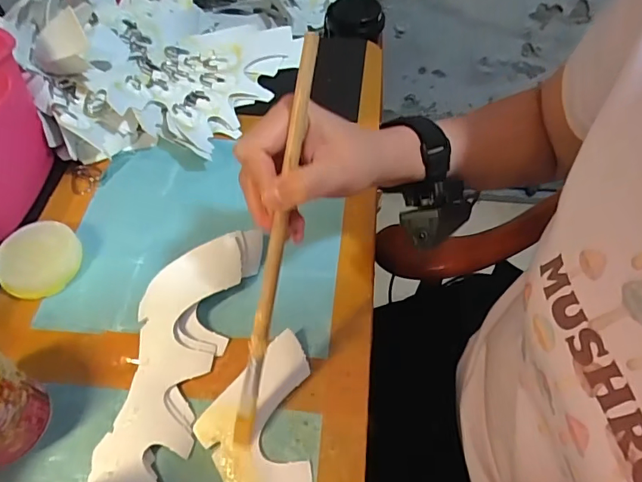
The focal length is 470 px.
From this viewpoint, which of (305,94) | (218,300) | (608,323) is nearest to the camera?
(608,323)

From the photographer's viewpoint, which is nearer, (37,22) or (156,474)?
(156,474)

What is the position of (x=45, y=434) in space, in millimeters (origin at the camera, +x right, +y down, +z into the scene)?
(-199, 140, 342)

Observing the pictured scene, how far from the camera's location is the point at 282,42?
0.597m

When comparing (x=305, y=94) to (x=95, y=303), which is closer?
(x=305, y=94)

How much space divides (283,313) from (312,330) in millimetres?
28

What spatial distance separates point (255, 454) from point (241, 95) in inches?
15.61

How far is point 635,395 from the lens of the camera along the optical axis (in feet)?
0.730

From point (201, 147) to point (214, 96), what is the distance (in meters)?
0.097

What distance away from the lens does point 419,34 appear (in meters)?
1.119

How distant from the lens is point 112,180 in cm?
48.7

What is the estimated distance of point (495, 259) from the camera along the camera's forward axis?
519 mm

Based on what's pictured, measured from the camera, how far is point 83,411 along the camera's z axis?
351 millimetres

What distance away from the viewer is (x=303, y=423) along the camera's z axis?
0.347 metres

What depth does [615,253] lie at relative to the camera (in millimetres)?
241

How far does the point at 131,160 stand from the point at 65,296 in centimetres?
16.7

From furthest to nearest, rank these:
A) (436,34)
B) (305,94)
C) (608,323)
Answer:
(436,34), (305,94), (608,323)

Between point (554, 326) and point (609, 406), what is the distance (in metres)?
0.047

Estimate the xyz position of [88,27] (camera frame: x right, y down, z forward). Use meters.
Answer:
(-0.266, -0.244, 0.541)

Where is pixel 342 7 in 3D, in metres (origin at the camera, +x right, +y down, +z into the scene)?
(0.033, -0.361, 0.728)

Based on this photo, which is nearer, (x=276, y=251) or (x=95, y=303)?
(x=276, y=251)

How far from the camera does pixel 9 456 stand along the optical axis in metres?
0.316

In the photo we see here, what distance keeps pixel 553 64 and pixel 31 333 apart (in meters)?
1.085
